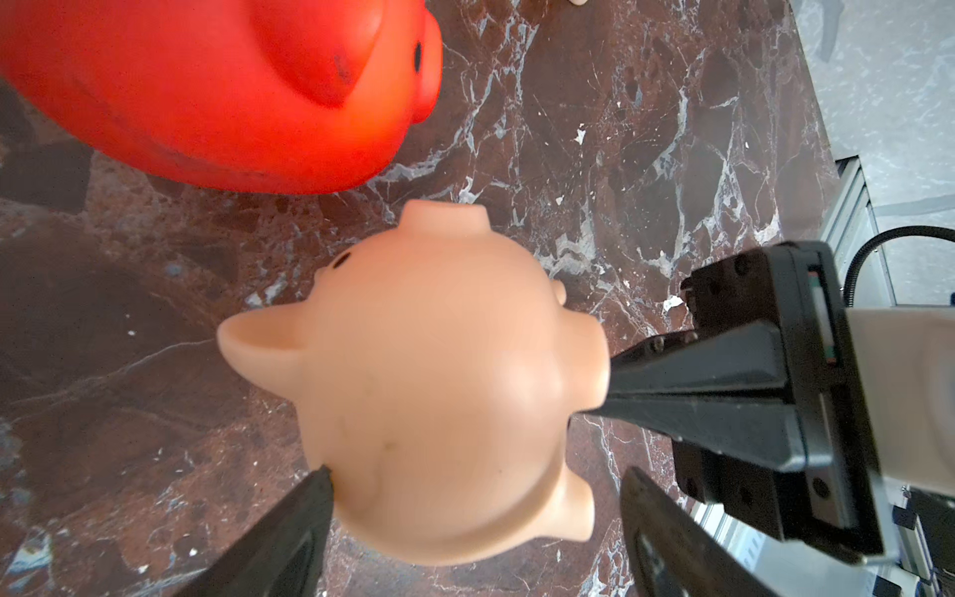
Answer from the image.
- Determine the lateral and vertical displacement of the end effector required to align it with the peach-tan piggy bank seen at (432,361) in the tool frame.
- Left by 0.011 m; up by 0.036 m.
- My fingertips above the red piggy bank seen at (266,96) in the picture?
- No.
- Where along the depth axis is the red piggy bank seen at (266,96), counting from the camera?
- 0.079 m.
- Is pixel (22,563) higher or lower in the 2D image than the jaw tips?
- Lower.
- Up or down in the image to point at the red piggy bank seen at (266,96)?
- Up.
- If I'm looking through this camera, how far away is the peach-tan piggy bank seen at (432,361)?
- 0.085 m.
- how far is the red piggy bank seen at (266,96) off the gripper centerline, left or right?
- Left by 0.050 m.
